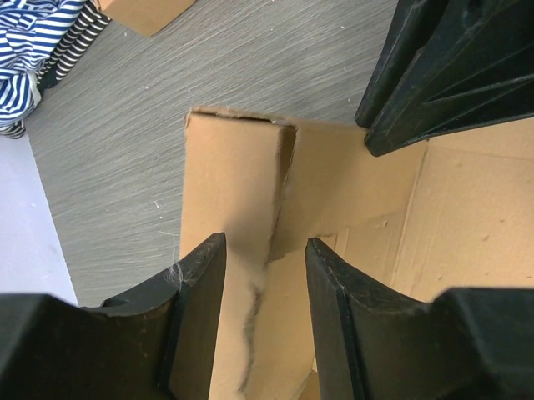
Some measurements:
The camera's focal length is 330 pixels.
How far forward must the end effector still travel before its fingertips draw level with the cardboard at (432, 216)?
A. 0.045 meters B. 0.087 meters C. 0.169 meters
B
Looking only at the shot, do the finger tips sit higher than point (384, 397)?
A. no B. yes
B
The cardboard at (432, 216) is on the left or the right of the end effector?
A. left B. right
B
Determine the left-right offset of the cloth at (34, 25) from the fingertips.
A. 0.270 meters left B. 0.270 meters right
A
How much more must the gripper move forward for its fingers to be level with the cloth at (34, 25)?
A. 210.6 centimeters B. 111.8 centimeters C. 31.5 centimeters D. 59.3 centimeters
C
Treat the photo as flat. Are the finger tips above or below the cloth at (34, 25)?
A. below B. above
A
